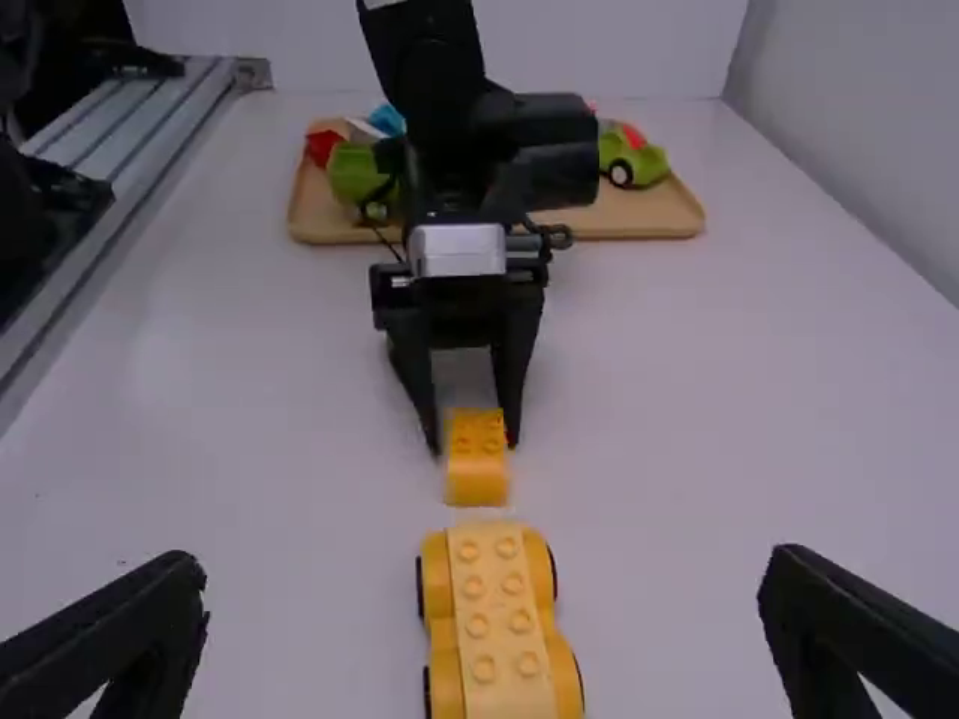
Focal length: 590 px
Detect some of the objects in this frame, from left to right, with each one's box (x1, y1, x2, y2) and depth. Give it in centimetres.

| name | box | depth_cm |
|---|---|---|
| wooden tray | [288, 120, 704, 244] | 56.5 |
| red toy block | [306, 129, 346, 169] | 59.0 |
| green toy car | [327, 142, 399, 220] | 48.8 |
| yellow toy car | [417, 521, 584, 719] | 23.2 |
| green toy car | [599, 123, 670, 187] | 57.8 |

